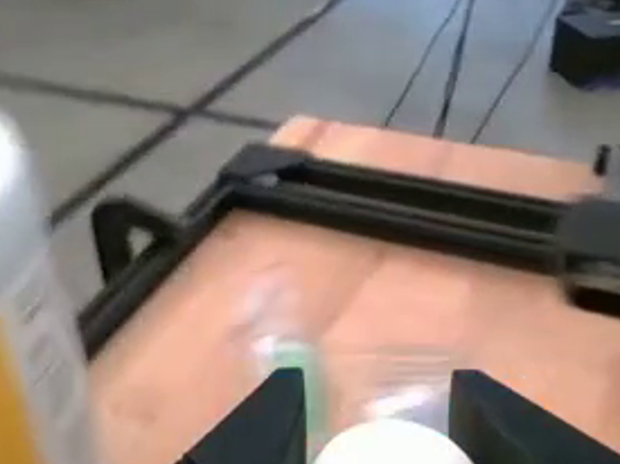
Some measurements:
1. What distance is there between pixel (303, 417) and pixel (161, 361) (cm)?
I'd say 37.2 cm.
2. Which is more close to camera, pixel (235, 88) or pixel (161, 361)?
Pixel (161, 361) is nearer.
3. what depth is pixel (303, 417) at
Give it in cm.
It's about 8.9 cm away.
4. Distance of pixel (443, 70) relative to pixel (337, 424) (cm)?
About 269.7 cm, straight-line.
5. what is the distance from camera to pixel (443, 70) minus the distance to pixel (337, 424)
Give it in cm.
254.0 cm more distance.
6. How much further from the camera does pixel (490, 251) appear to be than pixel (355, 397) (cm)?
Around 10.2 cm, I think.
